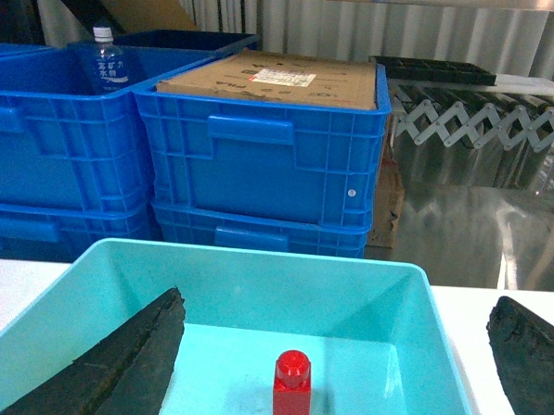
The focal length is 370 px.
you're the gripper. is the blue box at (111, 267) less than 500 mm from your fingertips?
Yep
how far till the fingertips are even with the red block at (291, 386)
Around 113 mm to go.
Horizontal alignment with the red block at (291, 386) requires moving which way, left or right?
Left, that's it.
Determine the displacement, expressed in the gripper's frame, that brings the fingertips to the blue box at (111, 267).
Shift 201 mm to the left, 154 mm down and 214 mm forward.
